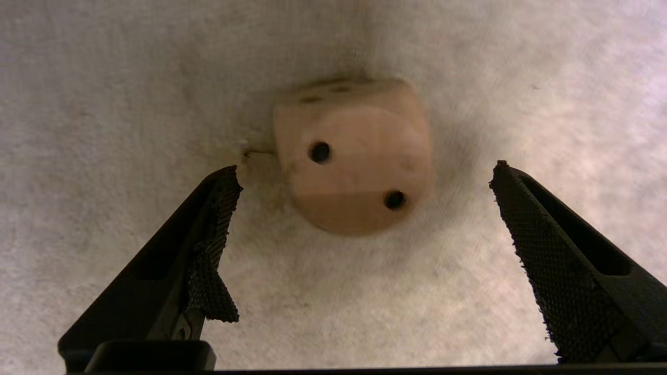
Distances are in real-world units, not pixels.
How much distance lies between the spot at pixel (343, 341) and the spot at pixel (490, 344), point to point? 8.0 centimetres
What is the true 3D distance from the spot at pixel (528, 347) to the spot at pixel (8, 232)? 24.5 centimetres
depth from camera for the spot at pixel (490, 344) 17.8 centimetres
Please report the distance between the lens and the spot at pixel (17, 292). 13.3 centimetres
